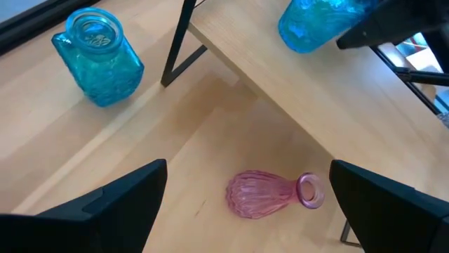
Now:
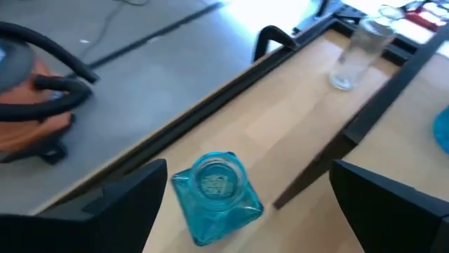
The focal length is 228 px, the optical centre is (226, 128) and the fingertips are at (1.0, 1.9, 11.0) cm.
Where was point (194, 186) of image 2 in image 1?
[74, 37]
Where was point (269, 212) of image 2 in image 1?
[158, 89]
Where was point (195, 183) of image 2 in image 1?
[74, 33]
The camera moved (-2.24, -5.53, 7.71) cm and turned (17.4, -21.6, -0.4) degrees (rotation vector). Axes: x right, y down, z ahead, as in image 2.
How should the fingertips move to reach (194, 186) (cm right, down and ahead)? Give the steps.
Match in image 1: (74, 37)
Lens distortion: small
Corrected for the turn = (74, 37) rotated by (-17.4, 21.6, 0.4) degrees = (183, 118)
Shift in y = 118 − 186 = -68 px
Pixels from centre = 118 − 128 = -10 px
Depth = (focal length × move down − pixels from centre × move ahead) ÷ shift = (228 × (-5.53) − (-10) × 7.71) ÷ (-68) = (-1260.84 − (-77.1)) ÷ (-68) = -1183.74 ÷ (-68) = 17.4 cm
Right of the camera = (x − centre x) × depth ÷ focal length = (194 − 226) × 17.4 ÷ 228 = -2.4 cm
Down from the camera = (y − centre y) × depth ÷ focal length = (186 − 128) × 17.4 ÷ 228 = 4.4 cm
From the fingertips = (right, down, depth) − fingertips = (-2.4, 4.4, 17.4) − (1.0, 1.9, 11.0) = (-3.4, 2.5, 6.4) cm
Between the fingers? no
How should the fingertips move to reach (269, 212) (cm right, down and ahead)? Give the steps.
Match in image 1: (158, 89)
Lens distortion: small
Corrected for the turn = (158, 89) rotated by (-17.4, 21.6, 0.4) degrees = (247, 160)
Shift in y = 160 − 212 = -52 px
Pixels from centre = 160 − 128 = 32 px
Depth = (focal length × move down − pixels from centre × move ahead) ÷ shift = (228 × (-5.53) − 32 × 7.71) ÷ (-52) = (-1260.84 − 246.72) ÷ (-52) = -1507.56 ÷ (-52) = 29.0 cm
Right of the camera = (x − centre x) × depth ÷ focal length = (269 − 226) × 29.0 ÷ 228 = 5.5 cm
Down from the camera = (y − centre y) × depth ÷ focal length = (212 − 128) × 29.0 ÷ 228 = 10.7 cm
From the fingertips = (right, down, depth) − fingertips = (5.5, 10.7, 29.0) − (1.0, 1.9, 11.0) = (4.5, 8.8, 18.0) cm
Between the fingers? no
